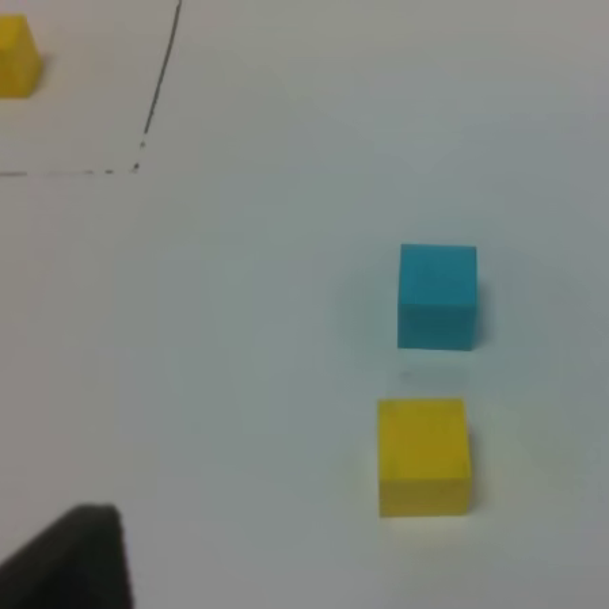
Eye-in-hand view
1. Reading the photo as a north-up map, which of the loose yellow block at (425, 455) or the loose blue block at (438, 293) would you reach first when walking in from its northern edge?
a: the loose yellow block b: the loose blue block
b
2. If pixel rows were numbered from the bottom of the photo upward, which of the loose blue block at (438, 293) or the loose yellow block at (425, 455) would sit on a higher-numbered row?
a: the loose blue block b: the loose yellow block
a
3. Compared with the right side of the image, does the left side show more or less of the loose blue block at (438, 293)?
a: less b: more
a
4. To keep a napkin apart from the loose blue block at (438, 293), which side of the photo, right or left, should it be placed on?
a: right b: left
b
